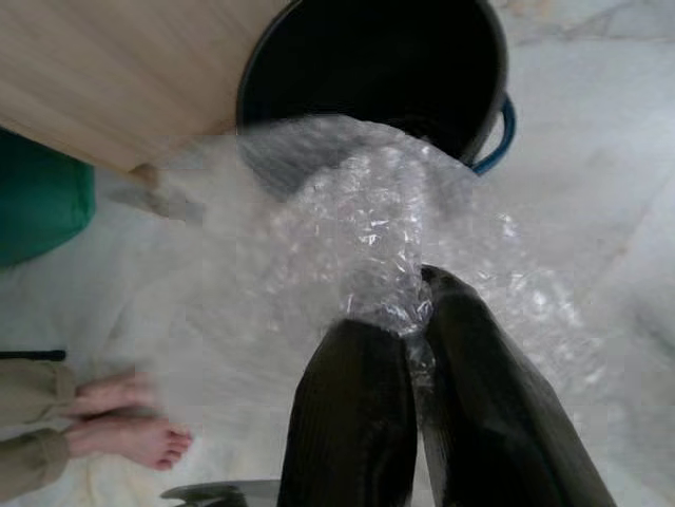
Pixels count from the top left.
quick q: pixel <21, 324> under 30 inches from the cam?
No
Length of the straight line joining pixel <18, 30> and pixel <259, 44> in inches?
Around 11.4 inches
Pixel <18, 30> or pixel <636, 210>, farther from camera?
Pixel <636, 210>
So which is further, pixel <127, 230> or pixel <259, 44>?
Pixel <127, 230>
distance camera pixel <593, 34>
Give it in inches.
Around 27.2 inches
